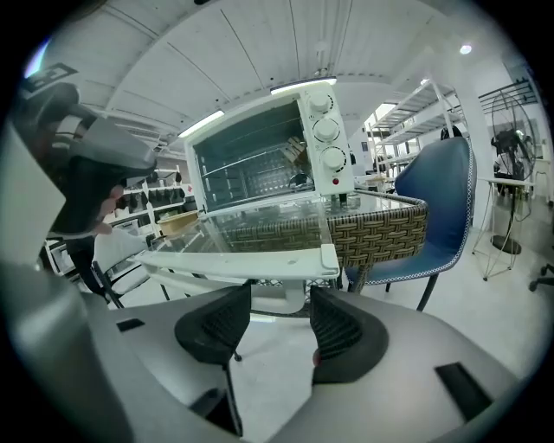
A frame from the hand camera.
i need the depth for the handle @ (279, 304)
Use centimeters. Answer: 8.6 centimeters.
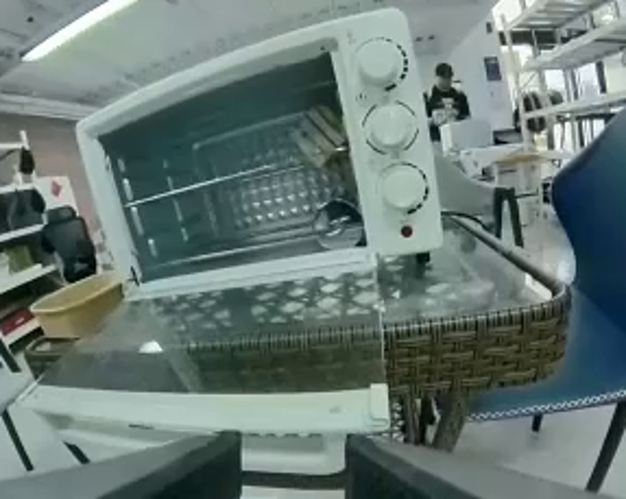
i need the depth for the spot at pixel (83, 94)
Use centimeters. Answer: 393.1 centimeters.
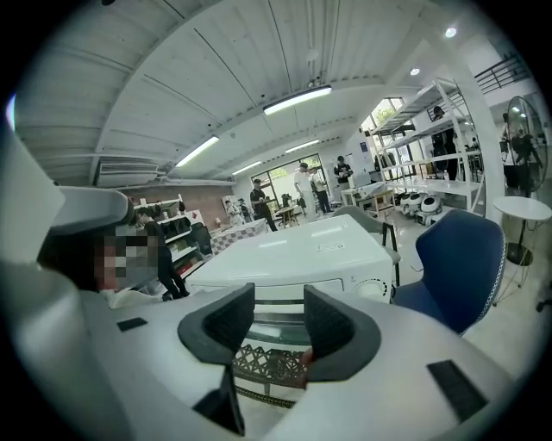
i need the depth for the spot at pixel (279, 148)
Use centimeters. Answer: 411.0 centimeters.
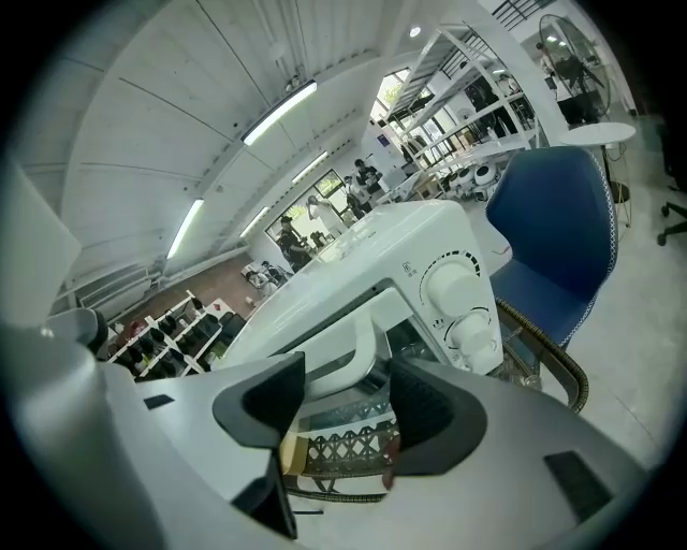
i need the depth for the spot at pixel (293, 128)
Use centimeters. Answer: 241.3 centimeters.
